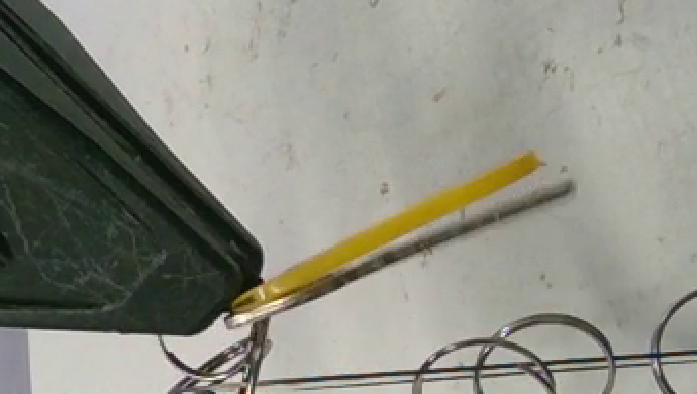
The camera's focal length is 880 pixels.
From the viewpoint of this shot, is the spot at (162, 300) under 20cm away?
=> yes
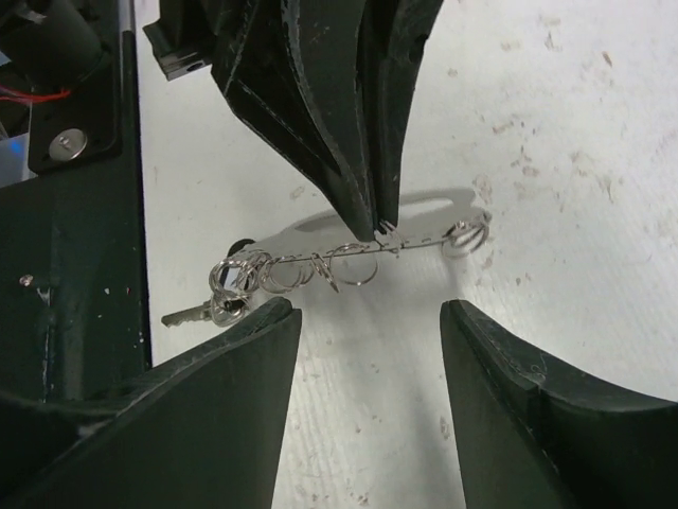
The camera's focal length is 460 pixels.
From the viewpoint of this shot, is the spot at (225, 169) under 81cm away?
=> yes
